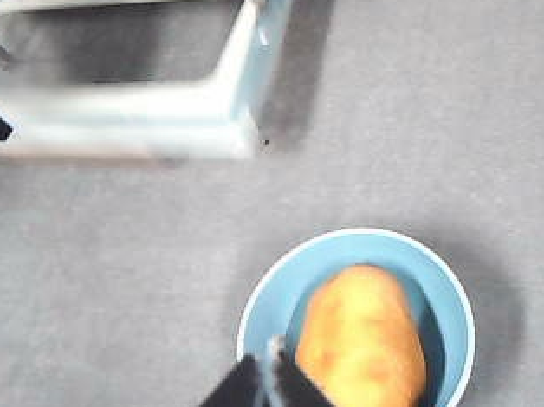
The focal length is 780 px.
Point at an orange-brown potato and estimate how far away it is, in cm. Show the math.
Location: (359, 352)
Endpoints: (317, 290), (417, 399)
Apparent size = √((417 - 317)² + (399 - 290)²) = 148 px
Physical size ≈ 7.4 cm
Distance from the camera = focal length · physical size / apparent size = 780 · 7.4 / 148 = 39.0 cm
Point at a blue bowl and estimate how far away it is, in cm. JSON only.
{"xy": [437, 297], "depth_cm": 40.6}
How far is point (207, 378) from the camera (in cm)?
46.6
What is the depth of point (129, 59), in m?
0.601
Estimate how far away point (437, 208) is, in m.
0.462
